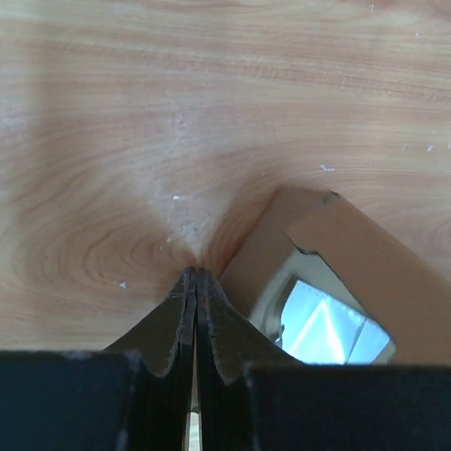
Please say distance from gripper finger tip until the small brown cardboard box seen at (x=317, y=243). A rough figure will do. 45 millimetres
